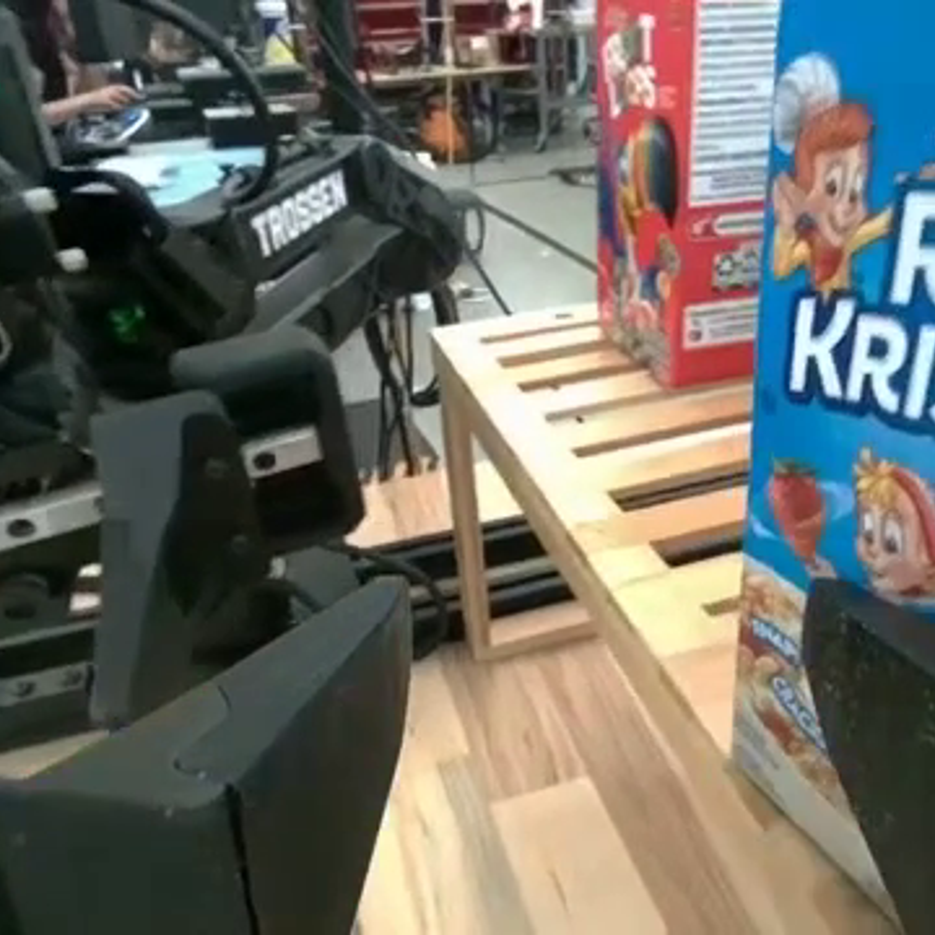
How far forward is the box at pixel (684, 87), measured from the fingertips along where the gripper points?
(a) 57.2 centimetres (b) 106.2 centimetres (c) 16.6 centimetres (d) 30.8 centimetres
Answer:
(c) 16.6 centimetres
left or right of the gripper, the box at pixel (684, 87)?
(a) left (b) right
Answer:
(b) right
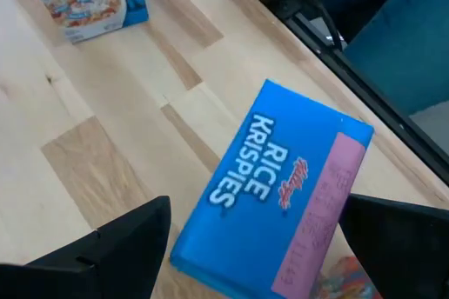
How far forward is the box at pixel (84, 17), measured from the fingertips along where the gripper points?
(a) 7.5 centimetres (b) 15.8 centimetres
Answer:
(b) 15.8 centimetres
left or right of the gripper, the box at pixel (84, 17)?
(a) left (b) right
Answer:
(a) left
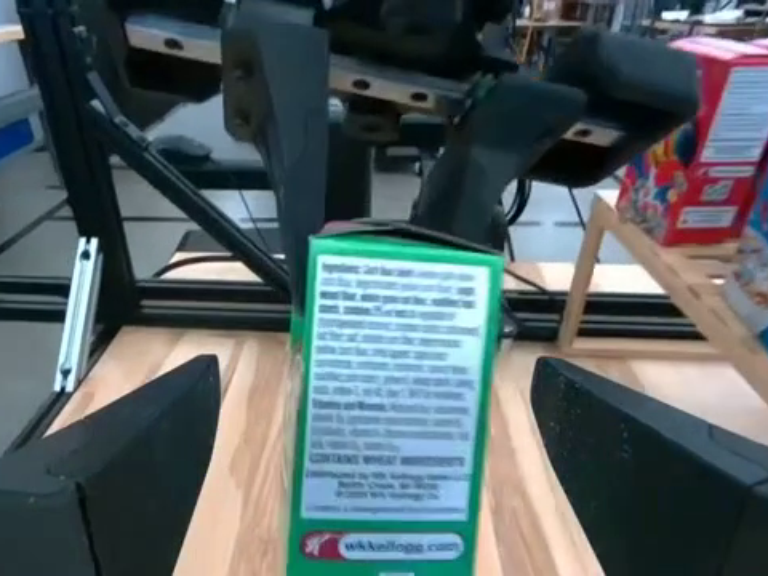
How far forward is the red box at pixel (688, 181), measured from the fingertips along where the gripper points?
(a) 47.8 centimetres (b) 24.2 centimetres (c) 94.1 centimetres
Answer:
(b) 24.2 centimetres
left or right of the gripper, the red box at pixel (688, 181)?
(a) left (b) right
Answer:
(b) right
